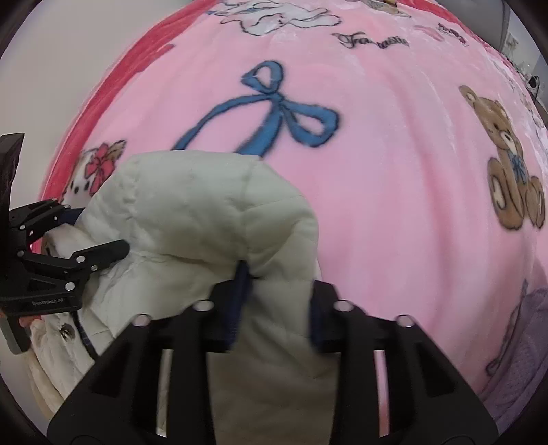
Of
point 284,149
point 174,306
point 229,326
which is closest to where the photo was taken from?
point 229,326

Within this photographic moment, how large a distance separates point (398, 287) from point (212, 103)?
0.753 feet

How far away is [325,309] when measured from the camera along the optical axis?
0.080 metres

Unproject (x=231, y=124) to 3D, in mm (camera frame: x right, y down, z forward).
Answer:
(-38, -83, 173)

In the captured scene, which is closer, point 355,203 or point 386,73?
point 355,203

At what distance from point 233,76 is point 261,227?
189 millimetres

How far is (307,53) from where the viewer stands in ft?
0.650

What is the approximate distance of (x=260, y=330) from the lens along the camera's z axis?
0.355 ft

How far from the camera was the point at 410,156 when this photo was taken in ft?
0.479

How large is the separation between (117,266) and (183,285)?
0.078 m

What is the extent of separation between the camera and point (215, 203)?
0.382 feet

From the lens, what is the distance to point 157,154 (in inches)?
5.14

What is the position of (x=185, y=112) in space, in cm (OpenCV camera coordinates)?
(-9.2, -11.1, 18.7)

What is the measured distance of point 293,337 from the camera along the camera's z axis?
0.302 ft

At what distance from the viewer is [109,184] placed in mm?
133

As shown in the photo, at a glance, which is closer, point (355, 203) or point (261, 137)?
point (355, 203)

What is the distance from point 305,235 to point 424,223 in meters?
0.102
